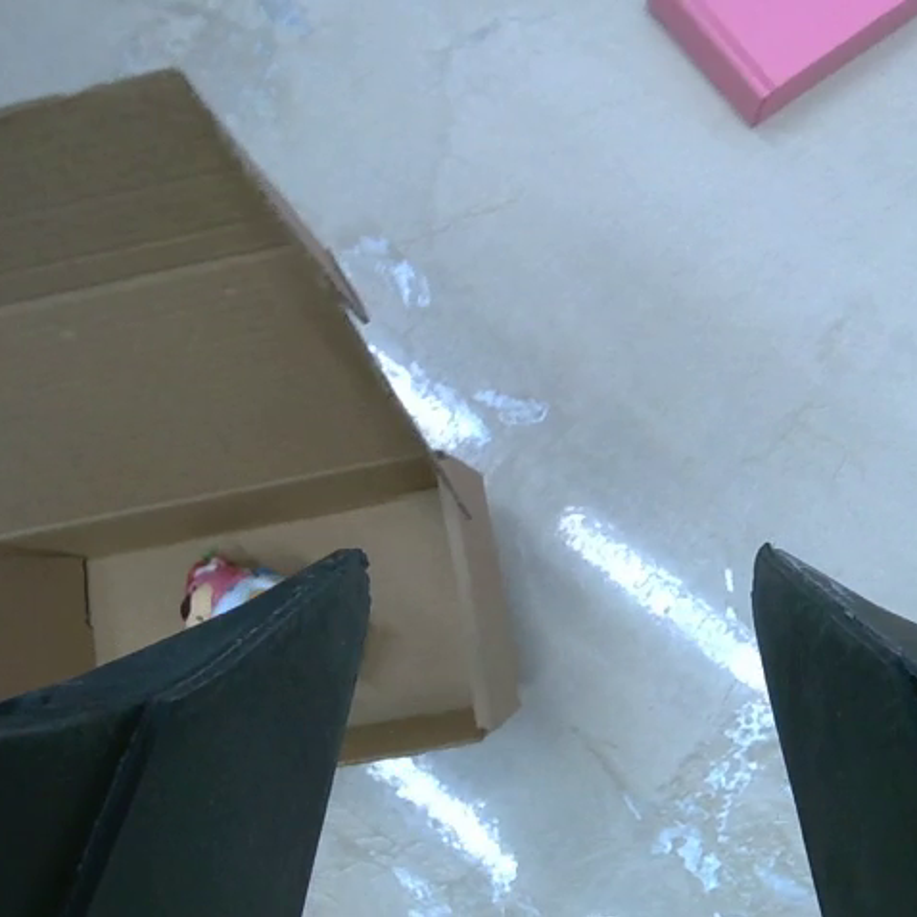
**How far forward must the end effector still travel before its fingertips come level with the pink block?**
274 mm

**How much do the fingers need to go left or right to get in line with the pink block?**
90 mm to the right

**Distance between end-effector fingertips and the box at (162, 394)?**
140 mm

